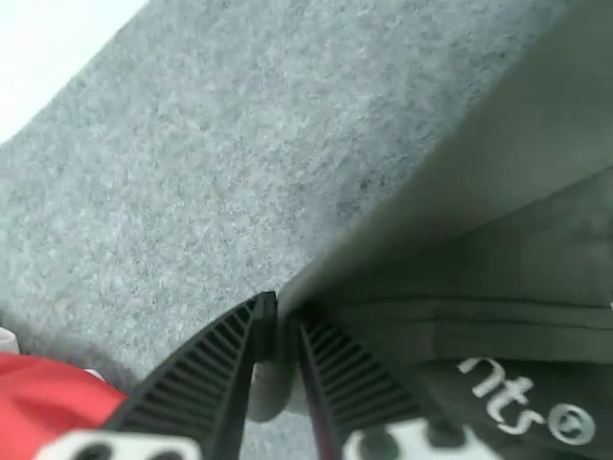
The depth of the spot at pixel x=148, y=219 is 25.3 centimetres.
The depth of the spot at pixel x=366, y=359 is 10.0 centimetres.
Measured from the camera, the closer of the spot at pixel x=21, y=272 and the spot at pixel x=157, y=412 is the spot at pixel x=157, y=412.
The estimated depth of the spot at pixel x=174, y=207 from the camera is 24.9 centimetres.
